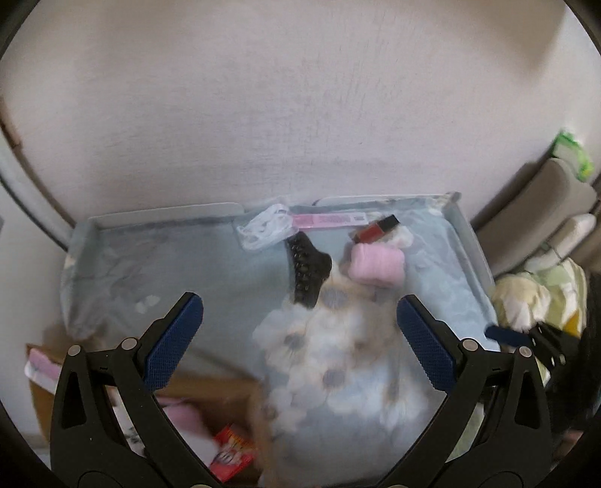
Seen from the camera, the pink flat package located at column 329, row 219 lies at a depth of 34.5 centimeters.
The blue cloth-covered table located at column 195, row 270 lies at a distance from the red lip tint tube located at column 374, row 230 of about 26.7 centimeters.
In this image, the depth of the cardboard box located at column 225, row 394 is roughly 15.2 centimeters.
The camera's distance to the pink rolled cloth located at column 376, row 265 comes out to 29.7 centimeters.
